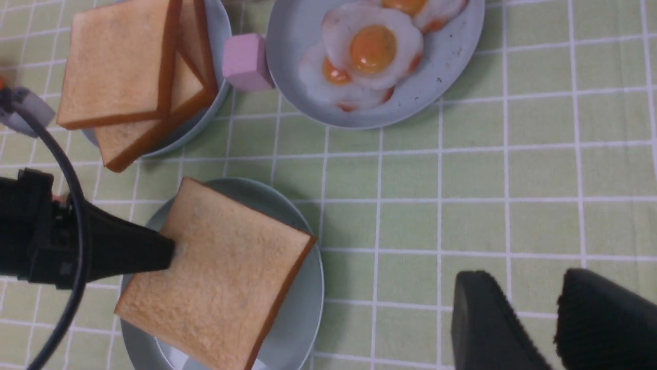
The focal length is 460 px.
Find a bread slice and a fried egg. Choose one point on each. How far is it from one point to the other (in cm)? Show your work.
Bread slice: pixel (204, 304), depth ≈ 35.0 cm
Fried egg: pixel (372, 40), depth ≈ 38.2 cm
Offset across the image ≈ 24.6 cm
Depth offset = 38.2 − 35.0 = 3.2 cm
Total distance = √(offset across the image² + depth offset²) = √(24.6² + 3.2²) = 24.8 cm
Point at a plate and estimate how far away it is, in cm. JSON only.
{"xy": [441, 42], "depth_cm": 38.3}
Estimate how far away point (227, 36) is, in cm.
44.5
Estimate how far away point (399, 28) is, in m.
0.387
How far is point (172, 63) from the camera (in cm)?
41.3
